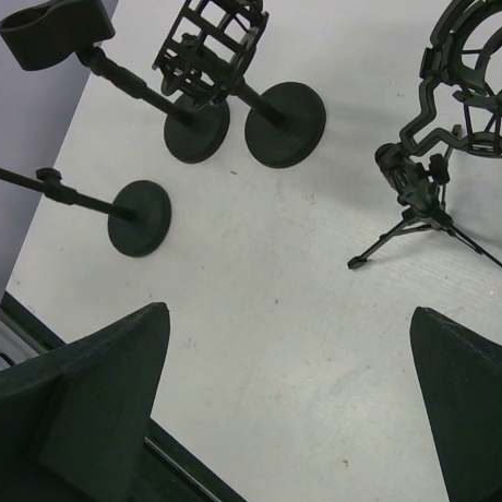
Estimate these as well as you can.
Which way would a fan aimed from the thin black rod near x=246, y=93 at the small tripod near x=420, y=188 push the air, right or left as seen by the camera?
right
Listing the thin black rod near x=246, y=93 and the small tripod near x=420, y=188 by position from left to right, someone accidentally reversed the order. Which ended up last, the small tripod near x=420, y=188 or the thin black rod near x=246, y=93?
the thin black rod
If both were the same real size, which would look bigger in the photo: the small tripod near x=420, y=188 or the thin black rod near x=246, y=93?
the small tripod
